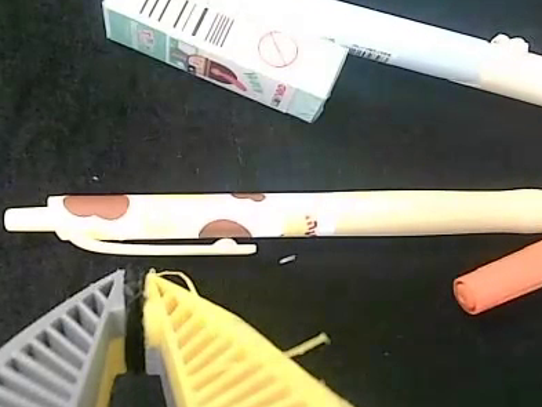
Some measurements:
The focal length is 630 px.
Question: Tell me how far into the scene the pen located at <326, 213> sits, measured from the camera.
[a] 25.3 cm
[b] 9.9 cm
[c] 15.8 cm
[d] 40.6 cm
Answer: [c] 15.8 cm

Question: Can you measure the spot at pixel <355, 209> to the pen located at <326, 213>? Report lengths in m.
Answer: 0.007 m

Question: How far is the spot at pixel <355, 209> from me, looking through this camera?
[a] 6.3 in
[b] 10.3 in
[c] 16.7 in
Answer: [a] 6.3 in

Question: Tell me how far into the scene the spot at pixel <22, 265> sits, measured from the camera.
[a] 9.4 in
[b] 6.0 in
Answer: [b] 6.0 in

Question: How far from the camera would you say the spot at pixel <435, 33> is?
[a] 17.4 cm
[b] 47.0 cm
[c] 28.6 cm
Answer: [a] 17.4 cm

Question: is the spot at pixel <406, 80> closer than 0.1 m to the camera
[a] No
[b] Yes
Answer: [a] No

